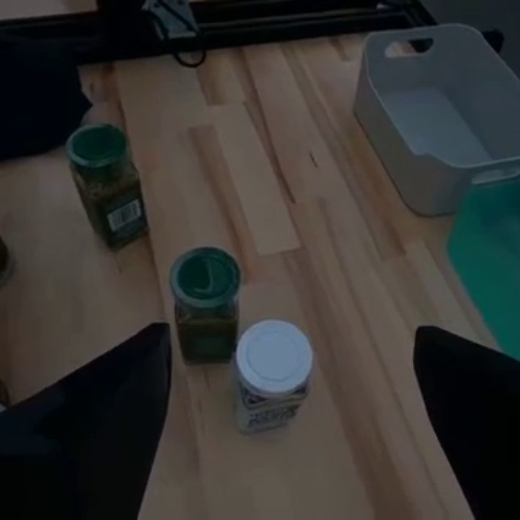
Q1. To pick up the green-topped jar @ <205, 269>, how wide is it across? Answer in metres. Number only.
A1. 0.039

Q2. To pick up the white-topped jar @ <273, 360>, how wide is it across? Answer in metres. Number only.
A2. 0.041

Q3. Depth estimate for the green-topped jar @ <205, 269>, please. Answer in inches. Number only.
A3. 11.8

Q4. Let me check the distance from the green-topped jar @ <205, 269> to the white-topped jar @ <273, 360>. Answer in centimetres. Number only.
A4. 7.3

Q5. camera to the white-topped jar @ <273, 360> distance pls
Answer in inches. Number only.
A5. 10.7

